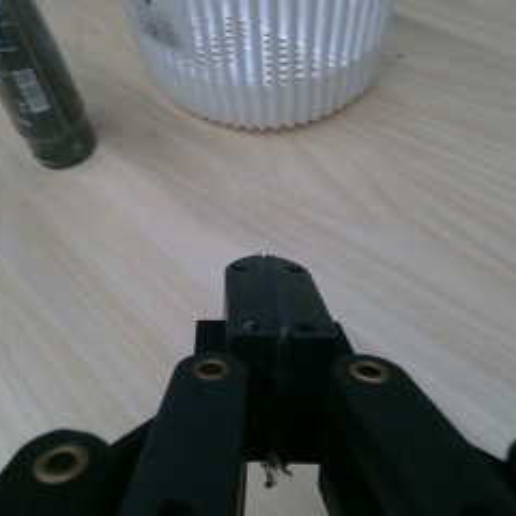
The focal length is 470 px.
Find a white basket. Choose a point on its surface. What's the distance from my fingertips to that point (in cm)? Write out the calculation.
Where the fingertips would meet: pixel (253, 285), depth: about 11.2 cm
White basket: pixel (263, 63), depth: about 21.3 cm
Ahead = object depth - fingertip depth = 21.3 - 11.2 = 10.1 cm
Right of the fingertips: about 1.3 cm
Down from the fingertips: about -9.6 cm
Straight-line distance = sqrt(ahead^2 + right^2 + down^2) = sqrt(10.1^2 + 1.3^2 + (-9.6)^2) = 14.0 cm
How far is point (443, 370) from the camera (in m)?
0.170
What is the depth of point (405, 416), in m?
0.060
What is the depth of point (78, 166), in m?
0.256
